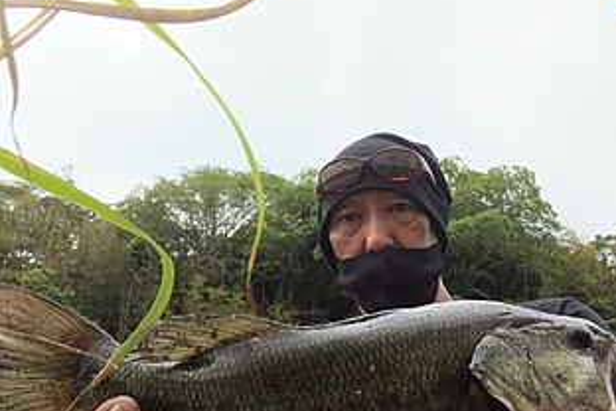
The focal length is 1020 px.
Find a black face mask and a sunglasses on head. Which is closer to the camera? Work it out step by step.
Black face mask: at (391, 277), depth ≈ 132.7 cm
Sunglasses on head: at (378, 163), depth ≈ 146.5 cm
Compare the depths: 132.7 < 146.5
Answer: black face mask
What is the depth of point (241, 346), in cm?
81.7
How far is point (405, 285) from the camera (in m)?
1.331
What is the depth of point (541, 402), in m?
0.761
